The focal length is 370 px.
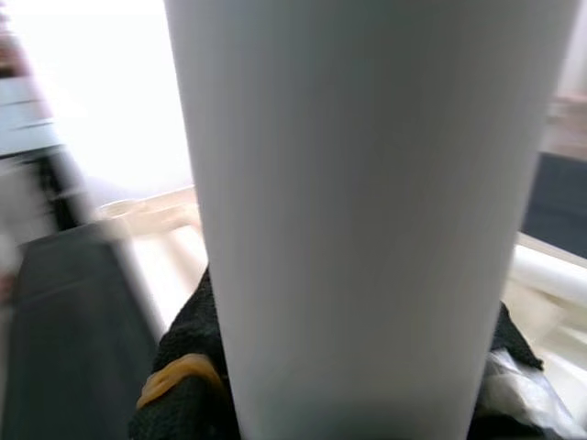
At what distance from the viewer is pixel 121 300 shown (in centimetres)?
37.0

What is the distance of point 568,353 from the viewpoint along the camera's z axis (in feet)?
0.865

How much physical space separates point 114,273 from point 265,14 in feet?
1.423

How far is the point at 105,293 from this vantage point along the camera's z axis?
38.1 centimetres

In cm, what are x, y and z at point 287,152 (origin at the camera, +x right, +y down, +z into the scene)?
(-0.1, -0.8, 4.3)

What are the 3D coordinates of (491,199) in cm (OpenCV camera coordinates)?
(2.4, -0.2, 4.6)

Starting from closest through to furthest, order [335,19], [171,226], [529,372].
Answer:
1. [335,19]
2. [529,372]
3. [171,226]

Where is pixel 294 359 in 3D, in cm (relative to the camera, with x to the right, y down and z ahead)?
(0.0, 2.2, 5.6)

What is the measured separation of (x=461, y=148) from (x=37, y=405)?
1.128ft

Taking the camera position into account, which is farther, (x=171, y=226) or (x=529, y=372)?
(x=171, y=226)

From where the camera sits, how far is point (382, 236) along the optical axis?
0.045 metres

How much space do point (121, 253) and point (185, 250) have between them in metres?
0.085

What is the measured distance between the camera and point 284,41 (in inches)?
1.51

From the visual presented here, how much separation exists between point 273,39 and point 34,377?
360 mm

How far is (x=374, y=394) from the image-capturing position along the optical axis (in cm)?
5.7

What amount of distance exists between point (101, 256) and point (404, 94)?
1.578 feet

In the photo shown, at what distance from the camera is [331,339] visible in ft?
0.173

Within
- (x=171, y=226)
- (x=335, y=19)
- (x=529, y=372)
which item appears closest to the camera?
(x=335, y=19)

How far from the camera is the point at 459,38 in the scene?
37mm

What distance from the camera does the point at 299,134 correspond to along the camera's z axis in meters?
0.041

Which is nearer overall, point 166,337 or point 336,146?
point 336,146

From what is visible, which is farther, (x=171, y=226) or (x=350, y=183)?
(x=171, y=226)

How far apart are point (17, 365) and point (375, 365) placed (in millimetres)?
368
